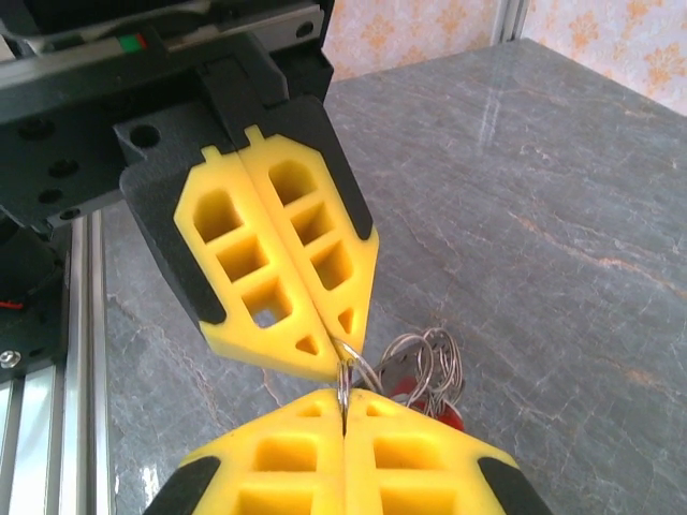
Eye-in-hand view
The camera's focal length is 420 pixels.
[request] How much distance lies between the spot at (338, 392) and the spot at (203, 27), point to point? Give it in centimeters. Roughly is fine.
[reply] 10 centimeters
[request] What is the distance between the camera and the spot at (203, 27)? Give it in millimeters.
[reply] 109 millimeters
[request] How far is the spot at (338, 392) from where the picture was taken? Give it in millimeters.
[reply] 88 millimeters
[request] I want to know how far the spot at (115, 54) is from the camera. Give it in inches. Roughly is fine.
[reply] 4 inches
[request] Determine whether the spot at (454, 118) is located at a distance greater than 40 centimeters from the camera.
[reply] yep
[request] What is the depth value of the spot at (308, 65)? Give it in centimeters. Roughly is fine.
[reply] 14 centimeters
